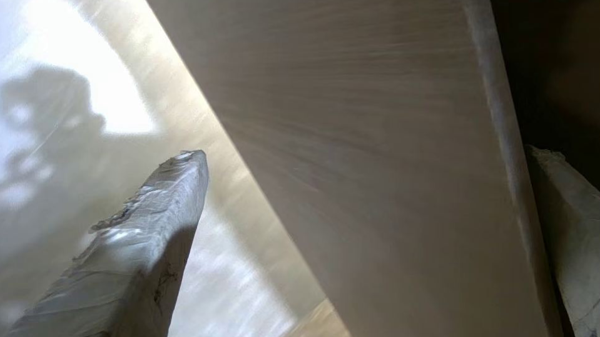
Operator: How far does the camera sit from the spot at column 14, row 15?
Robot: Around 15.2 inches.
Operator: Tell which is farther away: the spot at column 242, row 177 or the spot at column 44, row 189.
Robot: The spot at column 242, row 177.
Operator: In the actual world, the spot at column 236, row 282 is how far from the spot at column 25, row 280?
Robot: Around 9.0 inches.
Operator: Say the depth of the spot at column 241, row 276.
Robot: Around 21.0 inches.
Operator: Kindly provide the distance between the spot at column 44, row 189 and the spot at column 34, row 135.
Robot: Around 2.2 inches.
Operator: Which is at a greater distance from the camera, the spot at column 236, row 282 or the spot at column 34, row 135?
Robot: The spot at column 236, row 282.
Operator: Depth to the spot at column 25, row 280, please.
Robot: Around 17.5 inches.
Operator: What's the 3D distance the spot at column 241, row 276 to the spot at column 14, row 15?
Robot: Around 14.3 inches.
